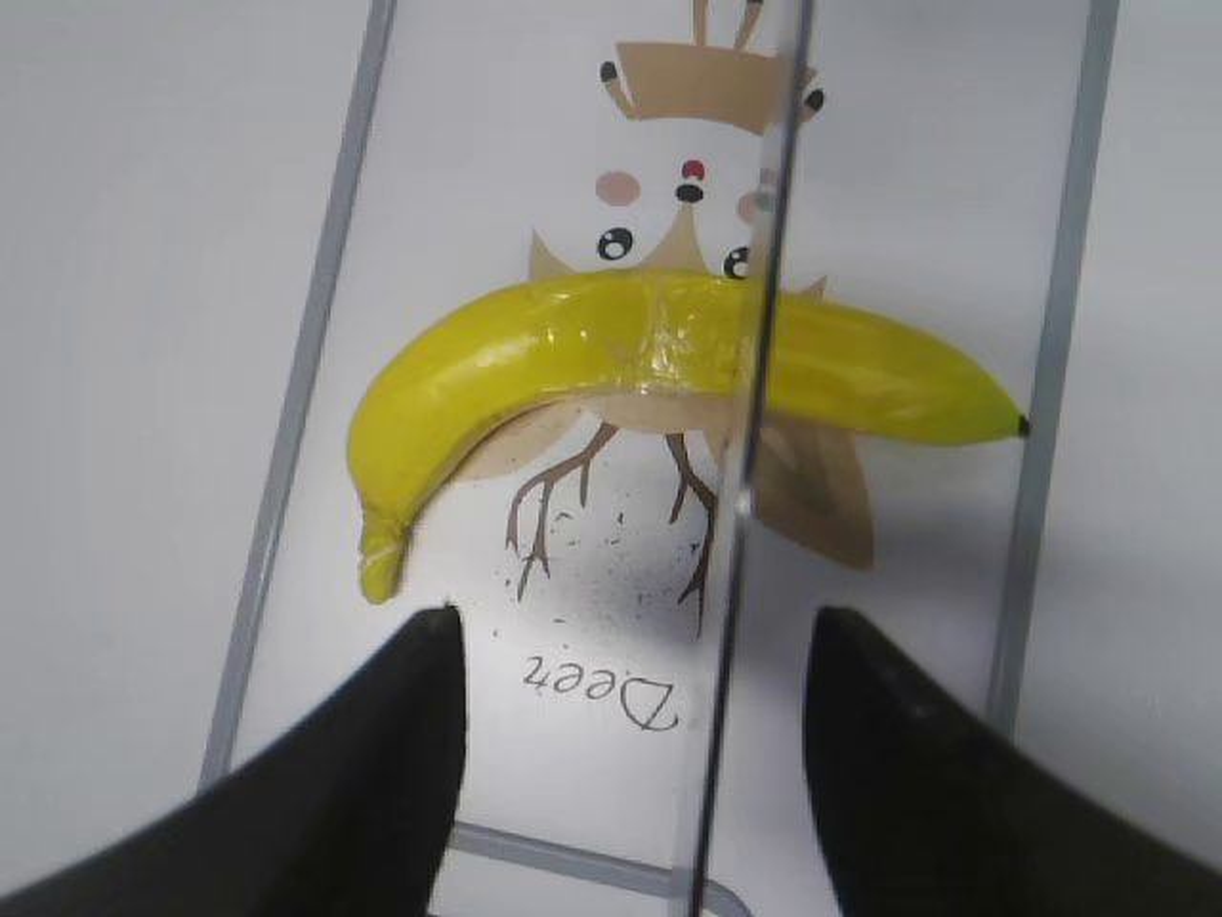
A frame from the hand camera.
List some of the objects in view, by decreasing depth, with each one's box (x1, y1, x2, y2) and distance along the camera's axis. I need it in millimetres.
1. white deer print mat: [239, 0, 1088, 917], 288 mm
2. yellow banana: [349, 269, 1025, 604], 250 mm

